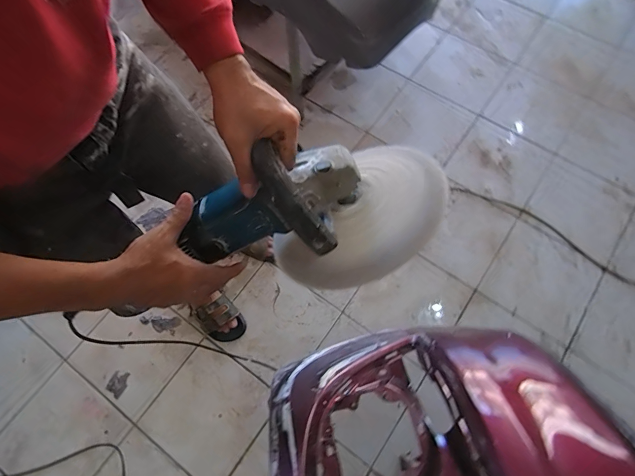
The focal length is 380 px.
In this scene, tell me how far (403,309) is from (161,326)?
0.73 meters

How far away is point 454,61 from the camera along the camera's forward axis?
4.788 feet

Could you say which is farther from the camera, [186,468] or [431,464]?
[186,468]

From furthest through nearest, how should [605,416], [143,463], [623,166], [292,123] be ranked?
[623,166], [143,463], [605,416], [292,123]

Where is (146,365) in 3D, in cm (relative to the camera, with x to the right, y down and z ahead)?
(-49.6, 36.9, 109.7)

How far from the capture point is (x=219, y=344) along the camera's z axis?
111.7cm

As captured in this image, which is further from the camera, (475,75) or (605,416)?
(475,75)

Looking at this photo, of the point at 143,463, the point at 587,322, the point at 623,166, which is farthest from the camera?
the point at 623,166

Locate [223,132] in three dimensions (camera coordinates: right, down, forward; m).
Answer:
(-0.096, -0.108, 0.386)

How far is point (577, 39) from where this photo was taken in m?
1.48

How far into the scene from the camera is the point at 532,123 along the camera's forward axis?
134.4cm

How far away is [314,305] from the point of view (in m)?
1.16

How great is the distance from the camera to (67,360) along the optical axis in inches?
43.53

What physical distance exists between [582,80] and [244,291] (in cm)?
144.0

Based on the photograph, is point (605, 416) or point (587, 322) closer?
point (605, 416)

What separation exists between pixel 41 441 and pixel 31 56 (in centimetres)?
118.0

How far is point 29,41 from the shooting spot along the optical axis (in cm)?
24.3

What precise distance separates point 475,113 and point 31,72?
4.618 feet

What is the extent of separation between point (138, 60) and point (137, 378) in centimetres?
90.0

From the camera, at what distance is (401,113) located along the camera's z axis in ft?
4.62

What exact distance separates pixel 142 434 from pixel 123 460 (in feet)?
0.23

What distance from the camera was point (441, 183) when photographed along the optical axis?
49.0cm

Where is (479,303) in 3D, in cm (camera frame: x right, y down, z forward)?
(49.5, 20.0, 115.8)
